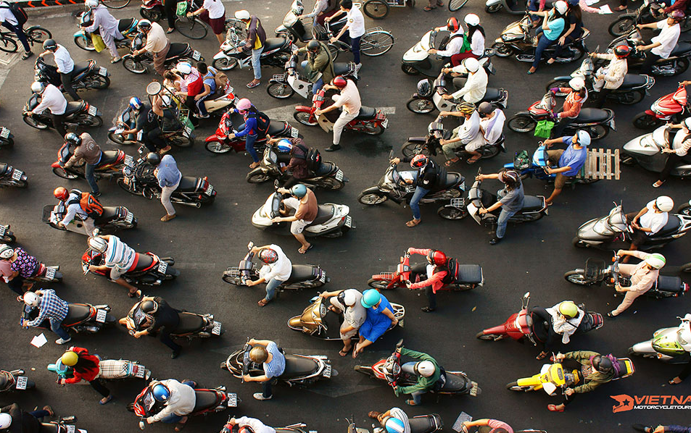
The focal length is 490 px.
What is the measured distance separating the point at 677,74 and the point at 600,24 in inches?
109

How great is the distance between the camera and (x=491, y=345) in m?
9.49

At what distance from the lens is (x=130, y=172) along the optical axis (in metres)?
11.1

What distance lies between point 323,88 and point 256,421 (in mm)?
7695

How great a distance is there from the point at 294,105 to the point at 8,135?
7347 millimetres

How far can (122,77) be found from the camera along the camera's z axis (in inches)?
569

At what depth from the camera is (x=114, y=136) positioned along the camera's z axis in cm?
1251

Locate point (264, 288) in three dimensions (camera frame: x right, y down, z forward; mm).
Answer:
(-1710, 1522, 10389)

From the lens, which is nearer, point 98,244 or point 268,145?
point 98,244

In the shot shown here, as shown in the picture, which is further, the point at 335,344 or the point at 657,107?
the point at 657,107

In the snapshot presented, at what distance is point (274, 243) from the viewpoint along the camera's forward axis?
10982 mm

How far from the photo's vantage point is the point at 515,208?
993 centimetres

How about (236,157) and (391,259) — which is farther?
(236,157)

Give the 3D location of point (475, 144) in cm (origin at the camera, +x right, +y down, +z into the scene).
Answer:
(296, -165, 1123)

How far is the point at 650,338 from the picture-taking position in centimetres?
931

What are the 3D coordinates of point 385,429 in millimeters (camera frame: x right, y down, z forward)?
(610, 3265, 7496)

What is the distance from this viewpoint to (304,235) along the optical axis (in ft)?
35.0

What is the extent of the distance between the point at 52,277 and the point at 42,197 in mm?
2740

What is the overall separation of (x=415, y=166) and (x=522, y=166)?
8.68 ft

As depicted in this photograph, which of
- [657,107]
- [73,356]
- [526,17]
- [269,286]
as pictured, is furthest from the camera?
[526,17]

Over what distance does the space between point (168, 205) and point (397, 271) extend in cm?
540

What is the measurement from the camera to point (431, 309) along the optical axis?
9.86m

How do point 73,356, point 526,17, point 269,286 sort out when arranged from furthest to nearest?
point 526,17, point 269,286, point 73,356
